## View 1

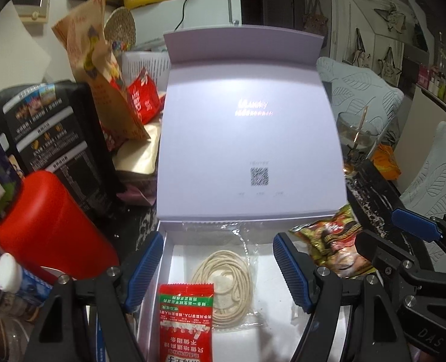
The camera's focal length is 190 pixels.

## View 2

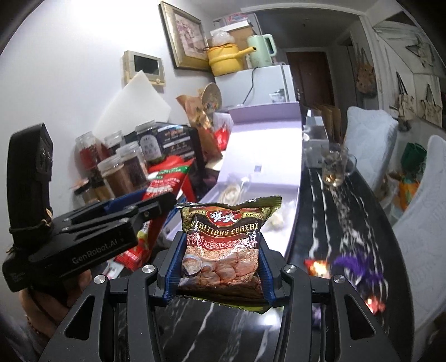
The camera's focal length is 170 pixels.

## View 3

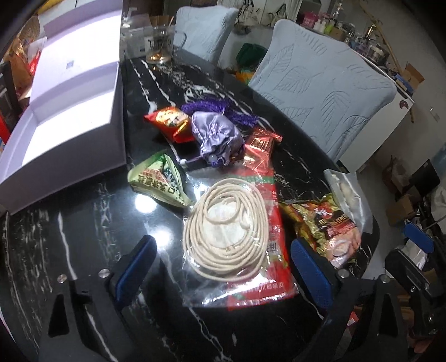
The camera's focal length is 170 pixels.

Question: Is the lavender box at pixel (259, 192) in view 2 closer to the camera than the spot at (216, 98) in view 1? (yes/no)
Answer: no

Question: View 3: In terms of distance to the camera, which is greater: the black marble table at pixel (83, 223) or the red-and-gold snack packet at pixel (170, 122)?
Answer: red-and-gold snack packet

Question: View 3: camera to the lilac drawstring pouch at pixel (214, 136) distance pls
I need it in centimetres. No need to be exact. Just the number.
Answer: 15

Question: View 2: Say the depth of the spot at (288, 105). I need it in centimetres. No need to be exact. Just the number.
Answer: 41

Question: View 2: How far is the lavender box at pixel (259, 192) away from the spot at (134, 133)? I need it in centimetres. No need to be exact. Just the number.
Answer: 41

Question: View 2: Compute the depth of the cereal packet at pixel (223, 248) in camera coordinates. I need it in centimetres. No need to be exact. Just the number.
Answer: 9

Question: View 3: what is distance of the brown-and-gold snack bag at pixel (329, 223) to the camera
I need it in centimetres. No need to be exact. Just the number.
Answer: 13

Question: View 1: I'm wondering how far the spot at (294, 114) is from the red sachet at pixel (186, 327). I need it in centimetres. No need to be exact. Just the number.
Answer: 26

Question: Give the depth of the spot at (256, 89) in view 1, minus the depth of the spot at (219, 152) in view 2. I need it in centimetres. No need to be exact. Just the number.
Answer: -35

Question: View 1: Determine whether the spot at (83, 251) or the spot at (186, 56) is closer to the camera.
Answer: spot at (83, 251)

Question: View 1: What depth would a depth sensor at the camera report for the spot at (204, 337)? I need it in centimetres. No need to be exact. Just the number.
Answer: 12

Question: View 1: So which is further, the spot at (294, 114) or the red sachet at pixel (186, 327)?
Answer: spot at (294, 114)

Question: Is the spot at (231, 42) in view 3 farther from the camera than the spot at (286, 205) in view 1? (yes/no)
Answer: yes

